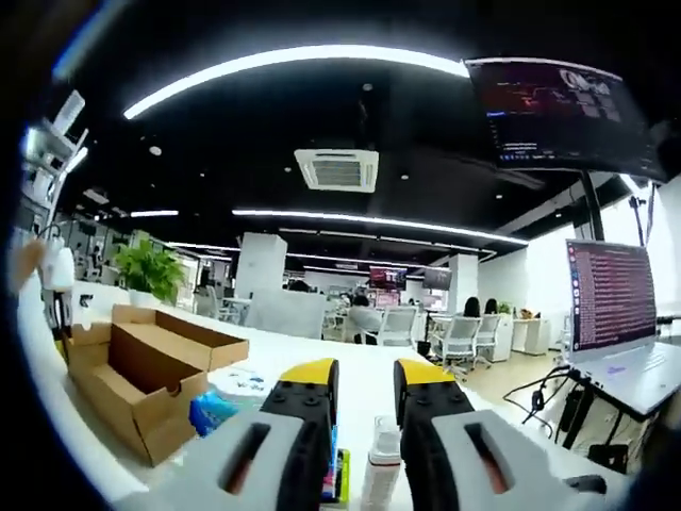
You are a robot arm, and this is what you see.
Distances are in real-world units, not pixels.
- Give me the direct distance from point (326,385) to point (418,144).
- ~2.77 m.
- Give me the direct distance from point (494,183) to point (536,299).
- ~2.77 m.
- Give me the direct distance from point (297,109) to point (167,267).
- ~1.99 m.
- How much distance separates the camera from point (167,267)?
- ~0.65 m.
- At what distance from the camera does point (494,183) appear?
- ~2.84 m.
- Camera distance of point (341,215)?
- ~4.01 m.
